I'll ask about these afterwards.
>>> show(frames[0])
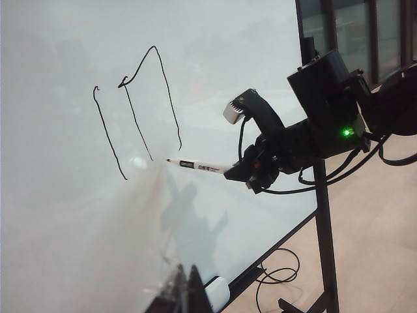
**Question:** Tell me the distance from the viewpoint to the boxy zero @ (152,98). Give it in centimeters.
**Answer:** 49.7 cm

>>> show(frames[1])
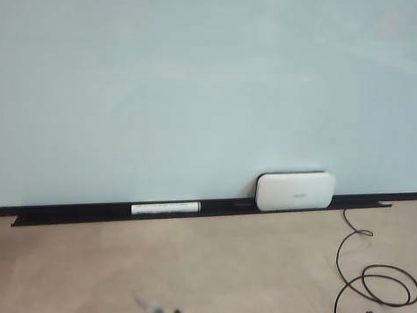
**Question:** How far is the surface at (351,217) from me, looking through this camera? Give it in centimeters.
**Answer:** 201.5 cm

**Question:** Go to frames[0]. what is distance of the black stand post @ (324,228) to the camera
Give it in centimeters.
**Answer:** 92.9 cm

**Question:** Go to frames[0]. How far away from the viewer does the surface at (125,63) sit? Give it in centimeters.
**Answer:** 45.8 cm

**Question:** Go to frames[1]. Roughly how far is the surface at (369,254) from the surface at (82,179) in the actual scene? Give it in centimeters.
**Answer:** 149.8 cm

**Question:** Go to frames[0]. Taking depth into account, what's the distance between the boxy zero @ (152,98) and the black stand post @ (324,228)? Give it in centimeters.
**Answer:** 69.9 cm

